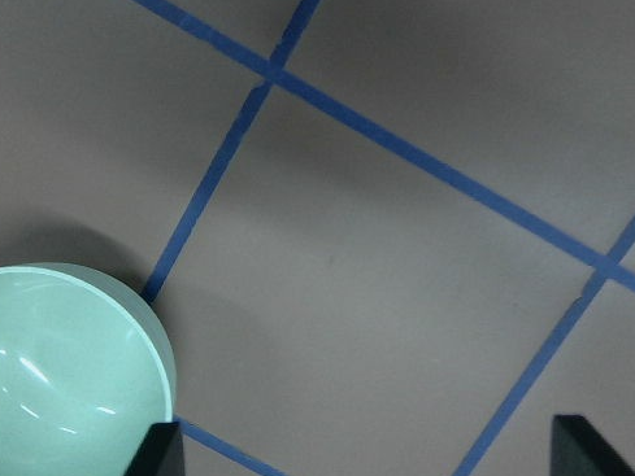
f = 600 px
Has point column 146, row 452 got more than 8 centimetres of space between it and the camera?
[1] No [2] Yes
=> 2
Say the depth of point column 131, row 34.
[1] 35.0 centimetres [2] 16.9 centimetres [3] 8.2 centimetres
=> 1
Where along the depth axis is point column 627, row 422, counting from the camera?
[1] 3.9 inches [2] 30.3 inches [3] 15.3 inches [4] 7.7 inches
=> 3
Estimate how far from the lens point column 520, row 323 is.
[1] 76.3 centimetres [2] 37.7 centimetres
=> 2
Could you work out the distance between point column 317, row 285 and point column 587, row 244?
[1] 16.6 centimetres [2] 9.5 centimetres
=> 1
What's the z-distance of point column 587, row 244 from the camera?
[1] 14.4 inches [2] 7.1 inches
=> 1
